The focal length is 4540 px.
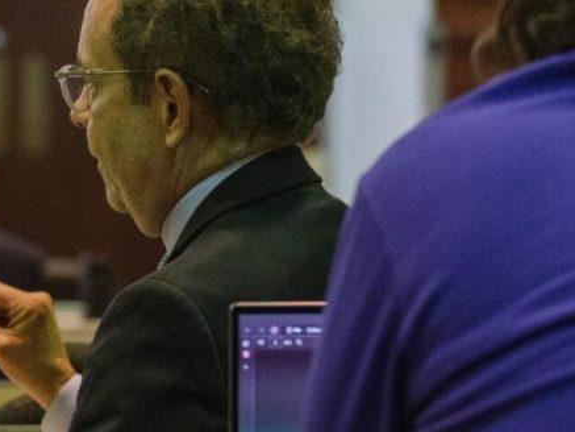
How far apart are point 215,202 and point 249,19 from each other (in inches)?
7.6

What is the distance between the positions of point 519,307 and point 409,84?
15.7m

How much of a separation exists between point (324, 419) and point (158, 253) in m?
17.2

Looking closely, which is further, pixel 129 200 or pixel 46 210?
pixel 46 210

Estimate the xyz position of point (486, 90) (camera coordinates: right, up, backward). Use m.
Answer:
(0.14, 0.09, -3.24)

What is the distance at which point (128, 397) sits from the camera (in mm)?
3965

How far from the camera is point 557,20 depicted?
3.32m

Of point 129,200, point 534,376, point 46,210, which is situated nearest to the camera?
point 534,376

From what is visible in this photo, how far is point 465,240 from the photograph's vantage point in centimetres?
310

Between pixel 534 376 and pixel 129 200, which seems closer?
pixel 534 376

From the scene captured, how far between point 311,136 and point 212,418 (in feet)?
2.79

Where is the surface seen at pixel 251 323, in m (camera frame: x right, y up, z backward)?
(-0.03, -0.09, -3.63)

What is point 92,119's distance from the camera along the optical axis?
186 inches

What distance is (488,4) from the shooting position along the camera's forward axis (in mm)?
17966

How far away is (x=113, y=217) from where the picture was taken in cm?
2105

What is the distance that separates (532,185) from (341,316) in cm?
19

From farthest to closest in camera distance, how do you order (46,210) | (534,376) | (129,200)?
(46,210)
(129,200)
(534,376)

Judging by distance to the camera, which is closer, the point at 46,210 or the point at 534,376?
the point at 534,376

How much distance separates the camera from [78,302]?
14587 millimetres

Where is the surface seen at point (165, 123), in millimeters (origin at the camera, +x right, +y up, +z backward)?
(-125, 95, -4651)

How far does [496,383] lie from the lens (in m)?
3.06

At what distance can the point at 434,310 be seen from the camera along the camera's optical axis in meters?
3.11

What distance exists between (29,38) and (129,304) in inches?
669
